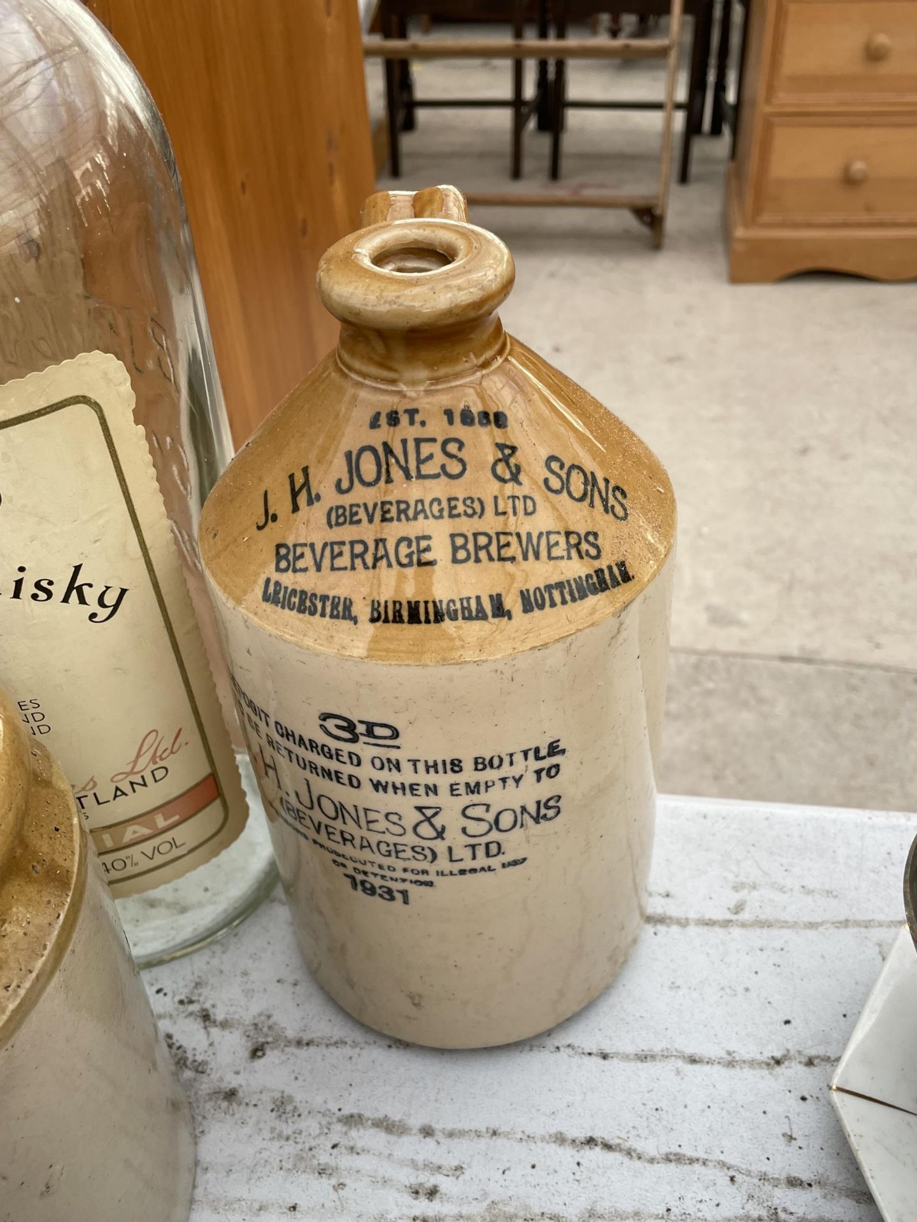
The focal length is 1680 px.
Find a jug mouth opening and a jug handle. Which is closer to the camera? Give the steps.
Jug mouth opening: pixel (414, 276), depth: about 54.6 cm
Jug handle: pixel (413, 205), depth: about 62.7 cm
Compare the depths: 54.6 < 62.7
Answer: jug mouth opening
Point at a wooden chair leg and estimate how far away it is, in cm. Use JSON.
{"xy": [558, 99], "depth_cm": 265.4}
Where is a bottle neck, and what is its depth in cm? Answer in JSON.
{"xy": [422, 352], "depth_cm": 55.8}
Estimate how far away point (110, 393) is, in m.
0.598
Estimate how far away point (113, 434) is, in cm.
60.4
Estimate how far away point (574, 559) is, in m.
0.565
